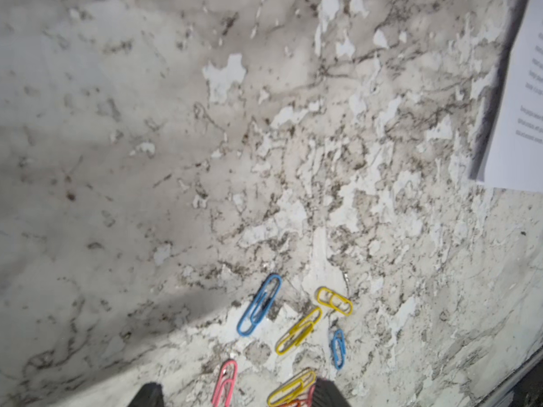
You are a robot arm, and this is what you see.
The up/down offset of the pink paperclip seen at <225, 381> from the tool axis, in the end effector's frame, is 23 mm down.
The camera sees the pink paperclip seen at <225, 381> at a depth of 126 mm.
